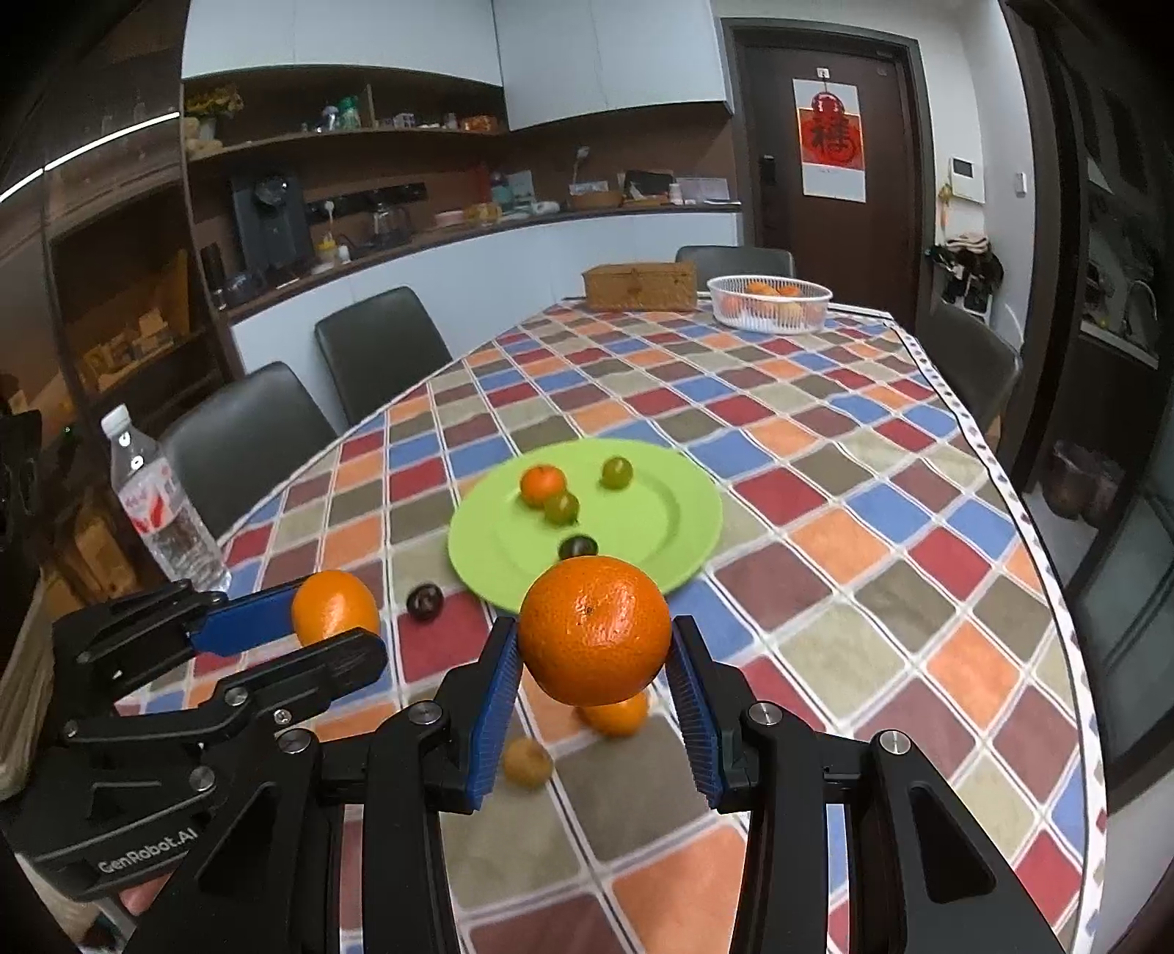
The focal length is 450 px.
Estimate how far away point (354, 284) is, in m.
1.034
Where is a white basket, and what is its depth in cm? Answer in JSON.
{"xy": [743, 310], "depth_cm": 77.1}
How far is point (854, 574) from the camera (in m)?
0.295
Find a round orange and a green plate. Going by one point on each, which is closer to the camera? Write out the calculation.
Round orange: pixel (593, 621), depth ≈ 10.3 cm
Green plate: pixel (662, 525), depth ≈ 35.6 cm
Depths: 10.3 < 35.6
Closer: round orange
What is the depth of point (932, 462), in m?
0.392
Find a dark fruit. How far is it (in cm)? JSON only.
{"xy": [425, 601], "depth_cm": 30.0}
